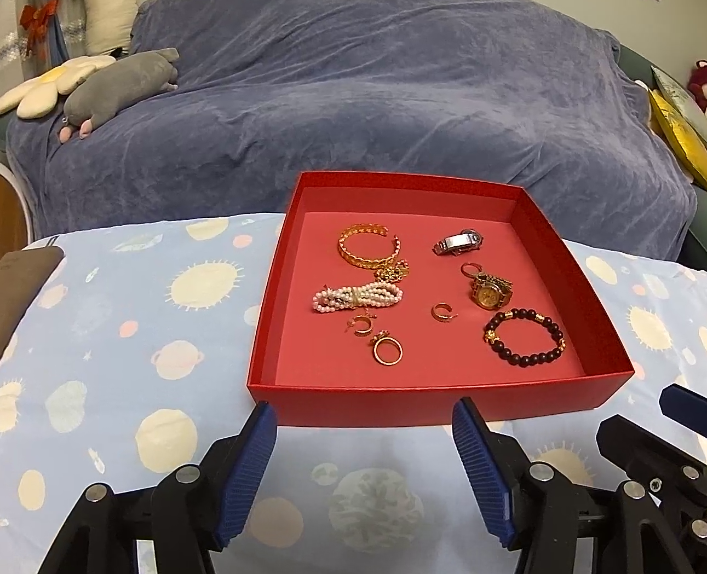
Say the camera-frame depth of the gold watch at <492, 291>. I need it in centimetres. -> 25.6
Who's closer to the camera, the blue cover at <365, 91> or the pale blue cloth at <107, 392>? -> pale blue cloth
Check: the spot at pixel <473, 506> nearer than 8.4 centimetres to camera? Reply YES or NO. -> NO
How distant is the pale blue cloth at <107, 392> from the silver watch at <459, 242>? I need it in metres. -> 0.318
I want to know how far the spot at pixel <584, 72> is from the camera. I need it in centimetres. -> 88.2
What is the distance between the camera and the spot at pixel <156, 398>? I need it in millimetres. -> 194
